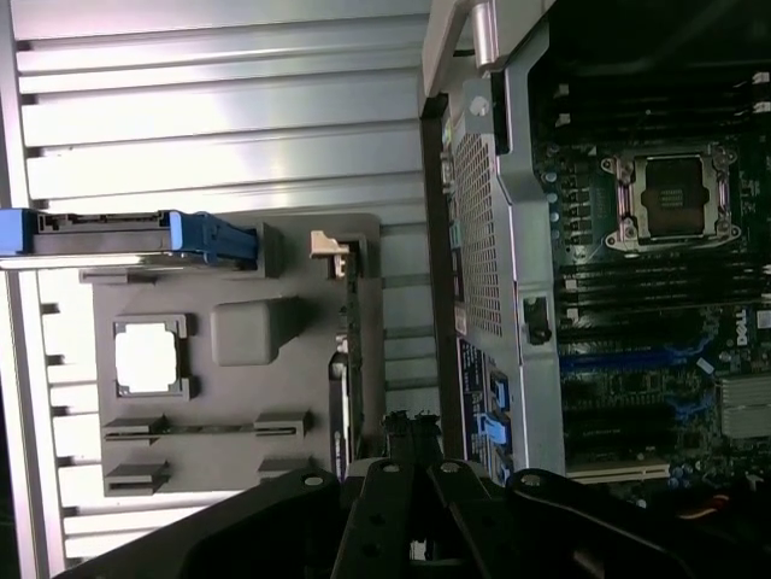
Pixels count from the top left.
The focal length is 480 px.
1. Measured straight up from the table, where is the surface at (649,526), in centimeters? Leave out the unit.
26.7
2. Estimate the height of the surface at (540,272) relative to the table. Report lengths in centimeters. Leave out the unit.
15.4
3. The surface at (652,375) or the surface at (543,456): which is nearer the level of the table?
surface at (652,375)
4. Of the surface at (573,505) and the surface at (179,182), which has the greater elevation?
surface at (573,505)
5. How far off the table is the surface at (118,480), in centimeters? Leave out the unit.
2.6
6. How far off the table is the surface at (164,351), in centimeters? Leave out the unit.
1.7
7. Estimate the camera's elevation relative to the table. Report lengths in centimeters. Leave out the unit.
35.2
